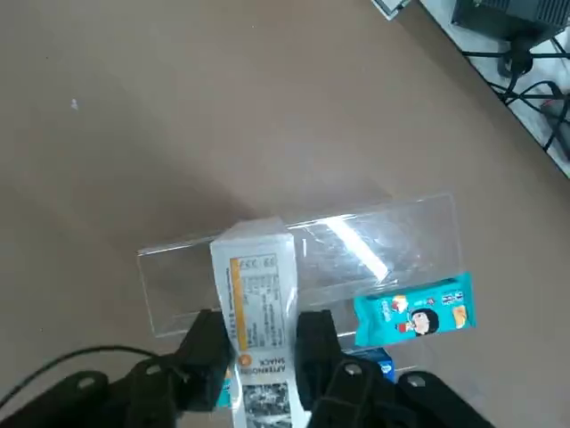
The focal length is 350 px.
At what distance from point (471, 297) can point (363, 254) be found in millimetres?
132

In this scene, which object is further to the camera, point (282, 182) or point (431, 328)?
point (282, 182)

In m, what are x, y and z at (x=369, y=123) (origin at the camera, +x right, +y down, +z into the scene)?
(0.108, -0.124, 0.455)

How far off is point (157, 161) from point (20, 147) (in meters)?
0.169

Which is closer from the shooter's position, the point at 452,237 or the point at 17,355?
the point at 452,237

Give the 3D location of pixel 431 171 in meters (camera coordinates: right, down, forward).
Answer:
(0.195, -0.062, 0.465)

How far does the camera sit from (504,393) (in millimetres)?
491

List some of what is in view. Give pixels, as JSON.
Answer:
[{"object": "cookies", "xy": [259, 308]}, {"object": "clear acrylic display stand", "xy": [356, 251]}]

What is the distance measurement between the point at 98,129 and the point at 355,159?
332mm

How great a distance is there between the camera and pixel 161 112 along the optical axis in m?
0.436

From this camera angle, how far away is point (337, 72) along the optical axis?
1.471 feet

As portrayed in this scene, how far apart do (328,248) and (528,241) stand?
34.7cm

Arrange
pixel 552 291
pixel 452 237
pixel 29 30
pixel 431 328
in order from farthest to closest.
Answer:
1. pixel 552 291
2. pixel 29 30
3. pixel 431 328
4. pixel 452 237

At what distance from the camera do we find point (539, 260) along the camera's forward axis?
19.07 inches

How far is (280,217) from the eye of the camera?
0.454 meters

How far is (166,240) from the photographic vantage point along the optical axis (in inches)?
17.53

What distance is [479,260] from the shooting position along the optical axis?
477 mm

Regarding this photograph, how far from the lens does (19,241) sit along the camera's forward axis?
43.3 centimetres
